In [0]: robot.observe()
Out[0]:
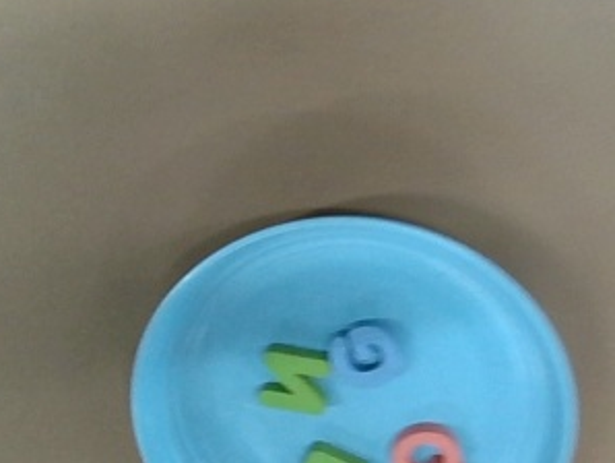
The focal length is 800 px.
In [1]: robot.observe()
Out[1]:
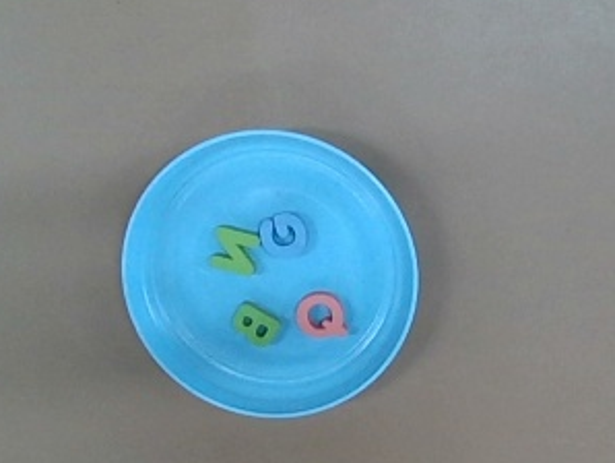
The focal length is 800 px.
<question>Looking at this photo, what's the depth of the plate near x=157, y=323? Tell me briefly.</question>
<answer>56.5 centimetres from the camera.</answer>
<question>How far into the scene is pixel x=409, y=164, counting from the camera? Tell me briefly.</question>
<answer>54.0 centimetres or so.</answer>
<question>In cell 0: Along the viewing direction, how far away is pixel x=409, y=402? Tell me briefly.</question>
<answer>Estimated at 36.9 centimetres.</answer>
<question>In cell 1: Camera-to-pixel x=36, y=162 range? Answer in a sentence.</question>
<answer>It's roughly 57.4 centimetres from the lens.</answer>
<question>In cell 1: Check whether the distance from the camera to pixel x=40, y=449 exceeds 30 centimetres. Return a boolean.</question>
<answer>True</answer>
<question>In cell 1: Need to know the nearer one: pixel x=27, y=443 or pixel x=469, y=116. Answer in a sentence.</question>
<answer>I'd say pixel x=469, y=116.</answer>
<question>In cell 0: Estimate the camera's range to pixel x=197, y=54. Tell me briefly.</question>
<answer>Maybe 33.7 centimetres.</answer>
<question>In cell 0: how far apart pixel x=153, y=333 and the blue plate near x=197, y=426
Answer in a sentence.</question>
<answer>That's roughly 5.8 centimetres.</answer>
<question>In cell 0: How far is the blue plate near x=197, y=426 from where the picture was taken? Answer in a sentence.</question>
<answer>The depth is 38.3 centimetres.</answer>
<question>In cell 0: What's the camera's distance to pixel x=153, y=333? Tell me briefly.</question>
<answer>About 35.5 centimetres from the camera.</answer>
